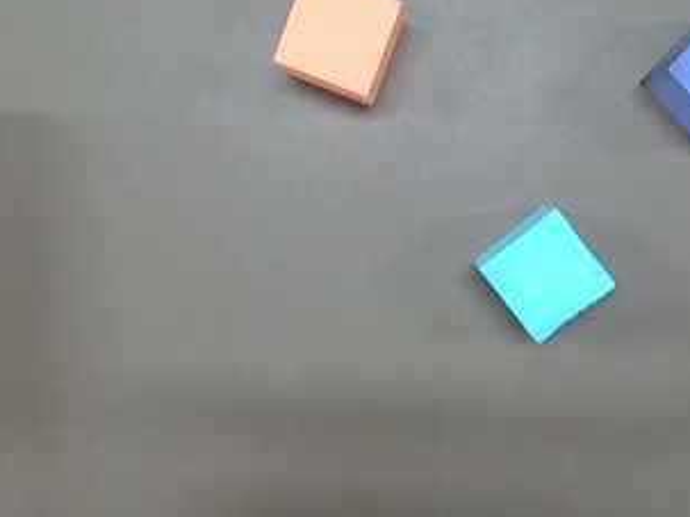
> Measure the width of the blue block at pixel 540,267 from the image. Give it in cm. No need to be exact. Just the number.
6
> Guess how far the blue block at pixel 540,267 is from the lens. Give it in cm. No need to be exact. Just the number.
54
